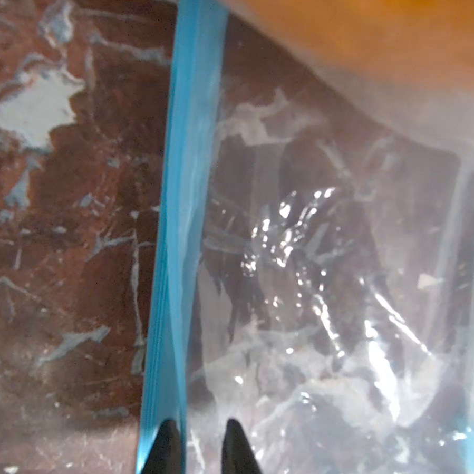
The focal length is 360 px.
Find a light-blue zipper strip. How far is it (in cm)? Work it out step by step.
Position in the image: (200, 28)
Endpoints: (158, 226), (201, 230)
Size in the image = √((201 - 158)² + (230 - 226)²) = 43 px
True size ≈ 1.1 cm
Distance from the camera = focal length × true size / size in the image = 360 × 1.1 / 43 = 9.2 cm
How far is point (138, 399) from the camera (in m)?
0.10
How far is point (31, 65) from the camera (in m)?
0.08
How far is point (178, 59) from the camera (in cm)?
8.5
